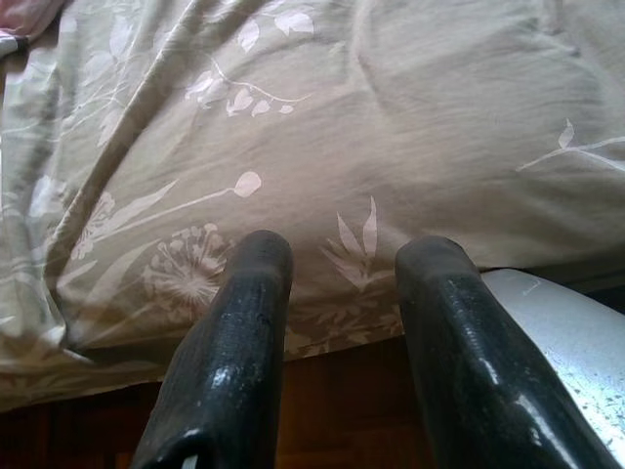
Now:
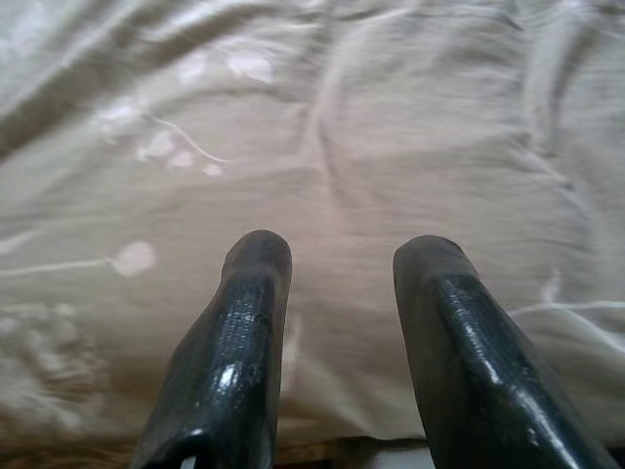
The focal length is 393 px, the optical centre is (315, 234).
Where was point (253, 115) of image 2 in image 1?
[306, 61]
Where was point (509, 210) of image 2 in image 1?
[524, 85]
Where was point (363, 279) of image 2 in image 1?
[416, 162]
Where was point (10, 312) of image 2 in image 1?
[175, 236]
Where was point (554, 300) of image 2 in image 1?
[568, 145]
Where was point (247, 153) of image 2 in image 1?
[309, 91]
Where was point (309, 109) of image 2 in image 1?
[348, 45]
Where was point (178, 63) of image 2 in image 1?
[238, 34]
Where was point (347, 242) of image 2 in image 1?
[398, 138]
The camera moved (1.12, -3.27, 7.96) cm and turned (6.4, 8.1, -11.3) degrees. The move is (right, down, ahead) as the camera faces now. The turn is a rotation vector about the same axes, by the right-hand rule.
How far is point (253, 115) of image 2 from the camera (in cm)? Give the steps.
In image 1: (306, 61)
Lens distortion: small
Without the rotation = (306, 61) rotated by (-6.4, -8.1, 11.3) degrees = (281, 106)
Disparity in x = 281 - 253 = 28 px
Pixels from centre = 281 - 315 = -34 px
Depth = (focal length · move right - pixels from centre · move ahead) / disparity = (393 · 1.12 - (-34) · 7.96) / 28 = (440.16 - (-270.64)) / 28 = 710.8 / 28 = 25.4 cm
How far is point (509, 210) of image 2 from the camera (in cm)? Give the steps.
In image 1: (524, 85)
Lens distortion: small
Without the rotation = (524, 85) rotated by (-6.4, -8.1, 11.3) degrees = (471, 175)
Disparity in x = 471 - 509 = -38 px
Pixels from centre = 471 - 315 = 156 px
Depth = (focal length · move right - pixels from centre · move ahead) / disparity = (393 · 1.12 - 156 · 7.96) / (-38) = (440.16 - 1241.76) / (-38) = -801.6 / (-38) = 21.1 cm
